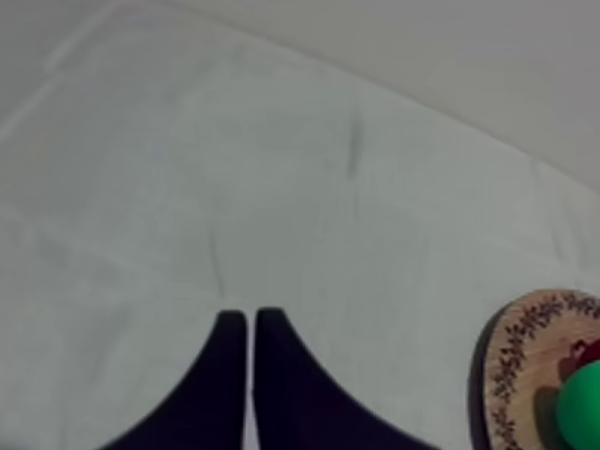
Is the distance from the camera to pixel <273, 101> greater than the distance to pixel <479, 119>? True or false?
False.
delta depth pixel <448, 85> vs pixel <585, 295>?
14.6 cm.
So is pixel <18, 163> further from the camera than 74 cm, would you say? True or false?
False.
Determine whether pixel <575, 268> is located at a distance greater than 20 cm from the camera. True or false?
True.
how far apart pixel <585, 295> and pixel <448, 85>
29.4 cm.
Depth of pixel <212, 279> from the viewer?
37.7 cm.
